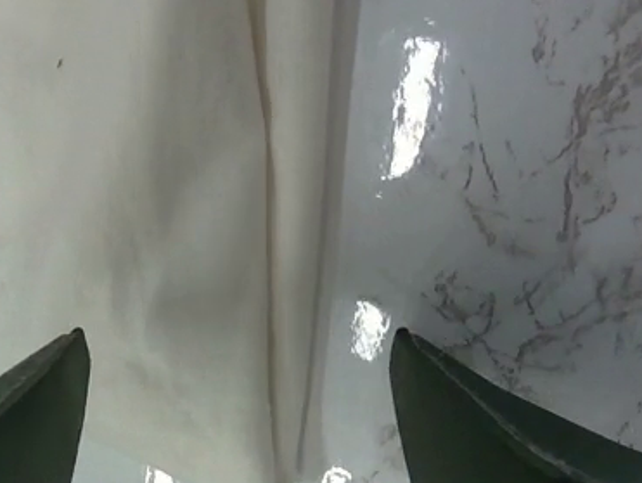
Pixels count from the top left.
closest to lens, the surface at (x=191, y=32) or the surface at (x=604, y=264): The surface at (x=604, y=264).
closest to lens, the surface at (x=182, y=199) or the surface at (x=468, y=286): The surface at (x=468, y=286).
the surface at (x=272, y=302) depth (from camera): 16.7 cm.
